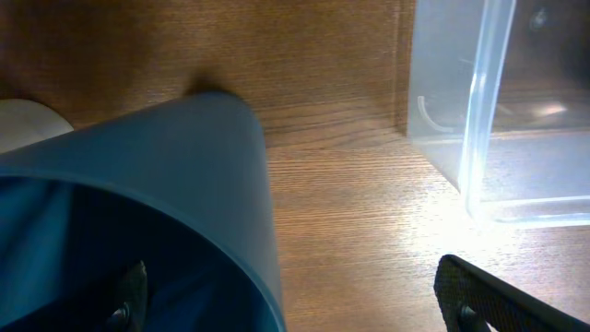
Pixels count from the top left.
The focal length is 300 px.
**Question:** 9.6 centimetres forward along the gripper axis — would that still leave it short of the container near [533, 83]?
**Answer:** yes

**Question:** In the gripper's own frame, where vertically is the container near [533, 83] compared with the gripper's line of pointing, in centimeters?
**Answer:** up: 3.2 centimetres

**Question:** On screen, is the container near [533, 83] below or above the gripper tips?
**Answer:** above

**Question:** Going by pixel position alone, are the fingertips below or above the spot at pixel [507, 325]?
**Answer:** above

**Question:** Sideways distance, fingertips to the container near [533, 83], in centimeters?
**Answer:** right: 17.4 centimetres

